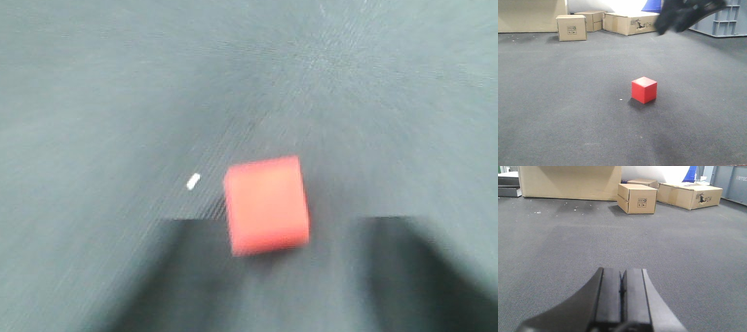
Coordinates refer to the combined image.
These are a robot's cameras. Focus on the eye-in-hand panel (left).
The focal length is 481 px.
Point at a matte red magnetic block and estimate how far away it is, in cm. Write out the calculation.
Location: (266, 205)
Endpoints: (226, 212), (307, 199)
Span in the image = sqrt((307 - 226)^2 + (212 - 199)^2) = 82 px
True span ≈ 3.9 cm
Depth = focal length * true span / span in the image = 481 * 3.9 / 82 = 22.9 cm
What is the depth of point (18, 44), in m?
0.299
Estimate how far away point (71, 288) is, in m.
0.246
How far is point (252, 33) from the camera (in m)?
0.304
